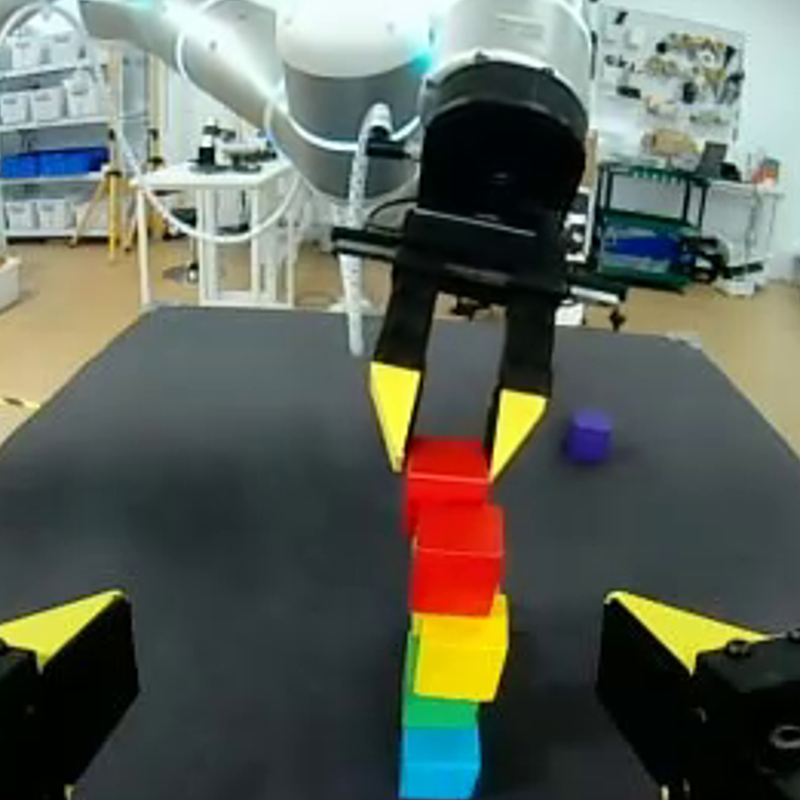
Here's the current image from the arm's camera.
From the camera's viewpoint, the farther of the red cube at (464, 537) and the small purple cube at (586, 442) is the small purple cube.
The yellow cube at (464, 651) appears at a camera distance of 21 centimeters.
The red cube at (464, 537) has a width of 3 centimeters.
